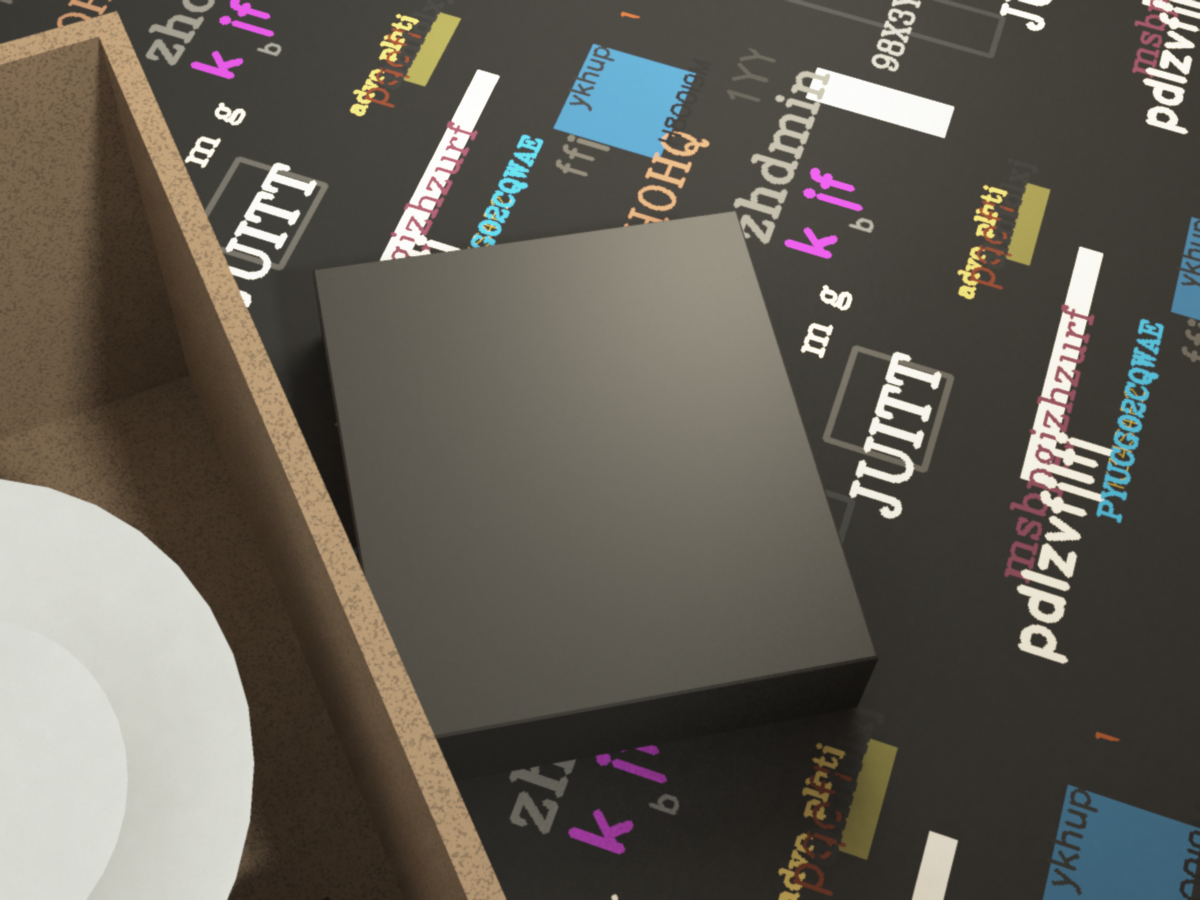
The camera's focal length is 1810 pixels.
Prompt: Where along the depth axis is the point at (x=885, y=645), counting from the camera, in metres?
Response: 0.593

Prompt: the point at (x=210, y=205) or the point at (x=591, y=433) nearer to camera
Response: point at (x=591, y=433)

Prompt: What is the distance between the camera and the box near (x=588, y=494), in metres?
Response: 0.572

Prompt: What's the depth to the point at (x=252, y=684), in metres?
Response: 0.572

